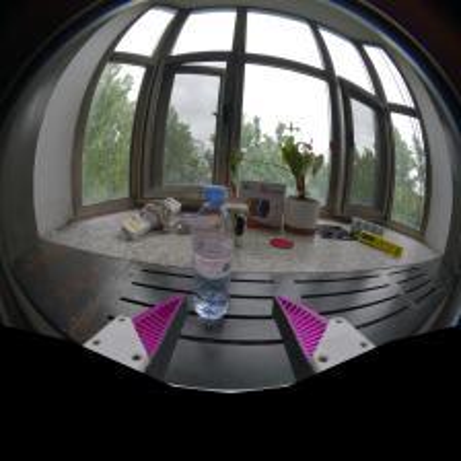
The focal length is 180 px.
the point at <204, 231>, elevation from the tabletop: 0.156 metres.
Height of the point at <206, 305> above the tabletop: 0.032 metres.
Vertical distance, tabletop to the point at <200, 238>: 0.146 metres.
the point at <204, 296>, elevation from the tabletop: 0.050 metres.
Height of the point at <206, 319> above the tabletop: 0.000 metres.
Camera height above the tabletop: 0.230 metres.
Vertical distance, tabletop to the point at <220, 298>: 0.046 metres.
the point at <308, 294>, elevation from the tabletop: 0.000 metres.
